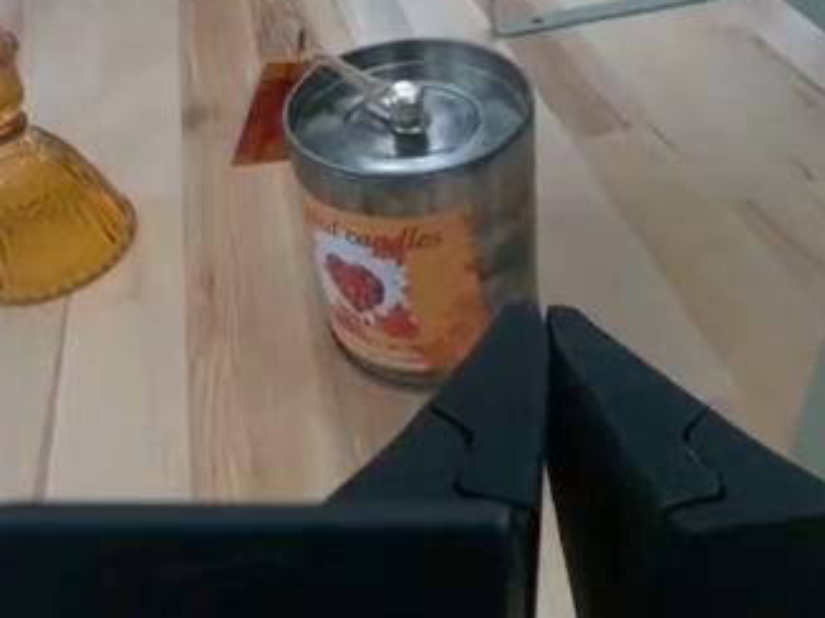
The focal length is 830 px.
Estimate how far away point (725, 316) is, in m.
0.288
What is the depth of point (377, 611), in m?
0.036
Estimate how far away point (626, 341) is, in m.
0.282
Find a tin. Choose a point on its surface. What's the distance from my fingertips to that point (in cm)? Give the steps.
Where the fingertips would meet: pixel (547, 341), depth ≈ 10.9 cm
Tin: pixel (409, 134), depth ≈ 23.5 cm
Forward = object depth − fingertip depth = 23.5 − 10.9 = 12.6 cm
Right of the fingertips ≈ -2.7 cm
Down from the fingertips ≈ -3.7 cm
Total distance = √(forward² + right² + down²) = √(12.6² + (-2.7)² + (-3.7)²) = 13.4 cm
